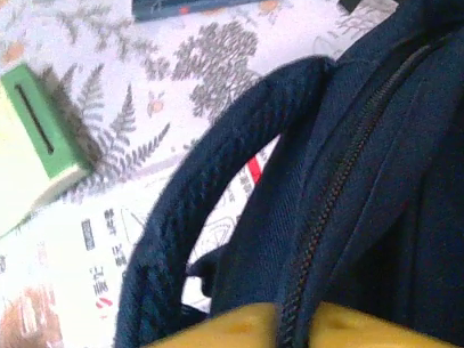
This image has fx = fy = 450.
Query: distance left right from fingers to the book @ (1, 153) (inches)? Leave out the unit. Positive means right.
Result: -6.6
Query: After going 4 inches forward, am I still short of the book @ (1, 153)?
Result: yes
